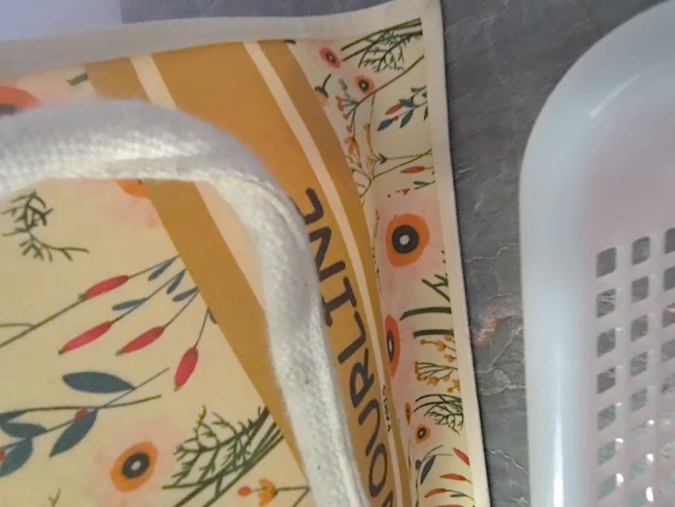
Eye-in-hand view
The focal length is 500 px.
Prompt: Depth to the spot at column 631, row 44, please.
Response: Looks like 10.4 cm.

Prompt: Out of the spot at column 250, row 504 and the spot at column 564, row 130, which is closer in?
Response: The closer one is the spot at column 564, row 130.

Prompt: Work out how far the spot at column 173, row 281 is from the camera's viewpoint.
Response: The camera is 17.1 cm from the spot at column 173, row 281.

